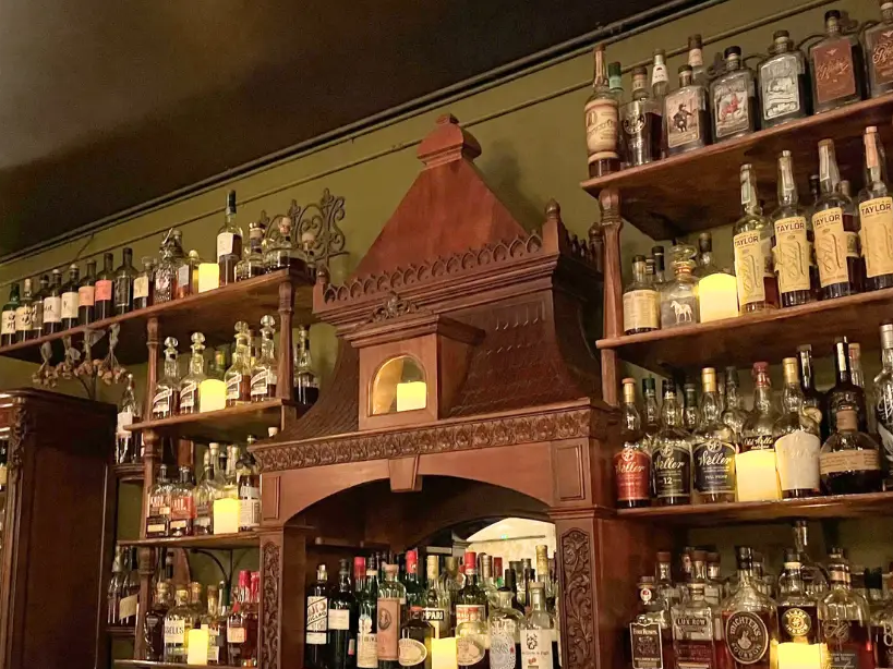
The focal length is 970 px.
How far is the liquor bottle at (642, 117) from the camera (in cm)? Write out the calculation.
Edges: (640, 66), (643, 164)
Real size ≈ 23.8 cm
Apparent size = √((643 − 640)² + (164 − 66)²) = 98 px
Depth = focal length × real size / apparent size = 970 × 23.8 / 98 = 235.6 cm
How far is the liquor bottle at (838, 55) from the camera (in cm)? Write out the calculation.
Edges: (829, 10), (839, 107)
Real size ≈ 21.0 cm
Apparent size = √((839 − 829)² + (107 − 10)²) = 98 px
Depth = focal length × real size / apparent size = 970 × 21.0 / 98 = 207.9 cm
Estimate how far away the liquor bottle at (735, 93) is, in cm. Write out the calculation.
Edges: (731, 46), (734, 137)
Real size ≈ 21.0 cm
Apparent size = √((734 − 731)² + (137 − 46)²) = 91 px
Depth = focal length × real size / apparent size = 970 × 21.0 / 91 = 223.8 cm
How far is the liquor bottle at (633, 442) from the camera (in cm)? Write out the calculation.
Edges: (633, 377), (632, 507)
Real size ≈ 30.4 cm
Apparent size = √((633 − 632)² + (507 − 377)²) = 130 px
Depth = focal length × real size / apparent size = 970 × 30.4 / 130 = 226.8 cm
